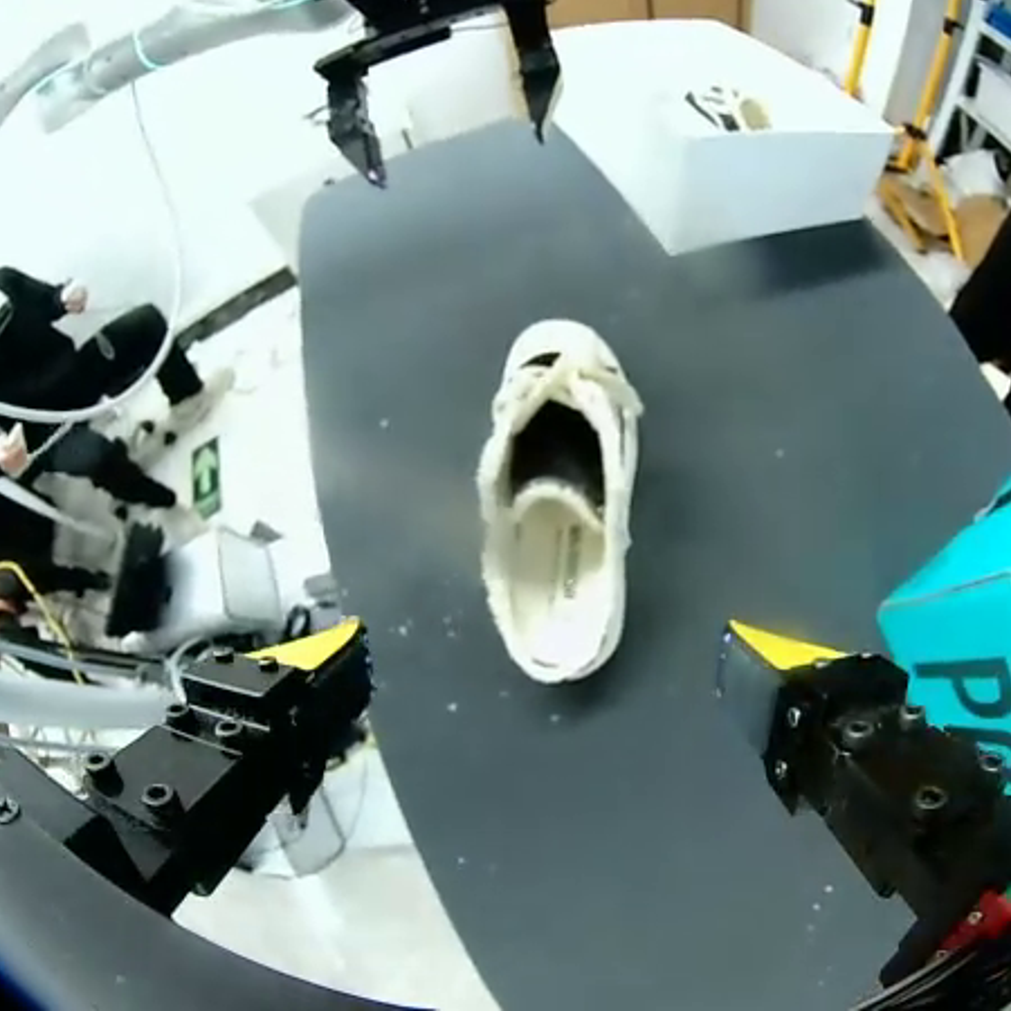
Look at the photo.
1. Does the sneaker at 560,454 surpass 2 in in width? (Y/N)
Y
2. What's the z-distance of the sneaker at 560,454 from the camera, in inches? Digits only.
11.3
